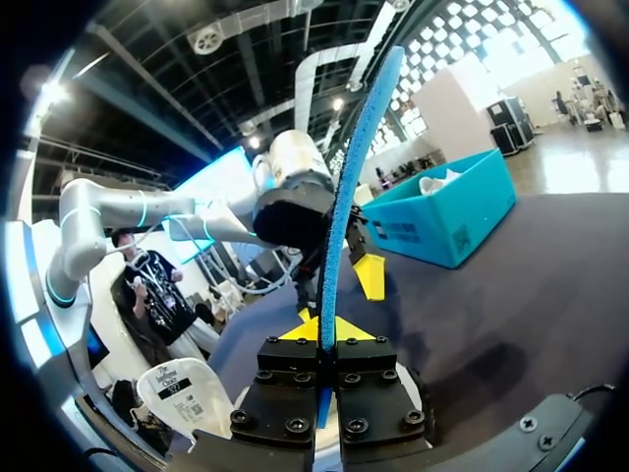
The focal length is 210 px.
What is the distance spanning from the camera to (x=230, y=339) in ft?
1.834

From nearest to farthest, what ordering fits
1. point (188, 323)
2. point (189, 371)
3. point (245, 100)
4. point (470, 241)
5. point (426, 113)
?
point (189, 371), point (470, 241), point (188, 323), point (245, 100), point (426, 113)

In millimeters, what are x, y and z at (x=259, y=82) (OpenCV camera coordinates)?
(-1764, -4115, 3947)

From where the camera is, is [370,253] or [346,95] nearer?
[370,253]

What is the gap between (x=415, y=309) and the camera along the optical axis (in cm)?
29.3

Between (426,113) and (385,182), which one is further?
(385,182)

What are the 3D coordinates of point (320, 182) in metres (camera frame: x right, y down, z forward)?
(-0.011, -0.087, 0.297)

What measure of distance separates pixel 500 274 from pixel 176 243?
2170mm

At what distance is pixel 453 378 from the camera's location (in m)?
0.149

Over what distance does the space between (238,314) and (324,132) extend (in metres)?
8.229

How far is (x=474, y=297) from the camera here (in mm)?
232

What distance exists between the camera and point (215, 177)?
5.086 ft

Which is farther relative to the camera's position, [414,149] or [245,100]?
[414,149]

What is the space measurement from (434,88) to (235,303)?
7237mm

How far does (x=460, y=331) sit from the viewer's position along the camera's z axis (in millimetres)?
198

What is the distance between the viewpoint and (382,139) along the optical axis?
681.0 cm

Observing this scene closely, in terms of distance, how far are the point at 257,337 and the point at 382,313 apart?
1.135ft

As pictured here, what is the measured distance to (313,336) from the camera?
3.53 inches

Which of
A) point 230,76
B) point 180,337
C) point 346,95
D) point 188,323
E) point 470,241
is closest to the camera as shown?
point 470,241

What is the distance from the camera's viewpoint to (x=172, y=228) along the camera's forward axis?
50.7cm

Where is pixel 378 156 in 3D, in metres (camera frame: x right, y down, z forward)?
(1.815, -3.051, 6.854)

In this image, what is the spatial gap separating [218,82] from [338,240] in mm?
5554

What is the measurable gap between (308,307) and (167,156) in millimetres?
6343
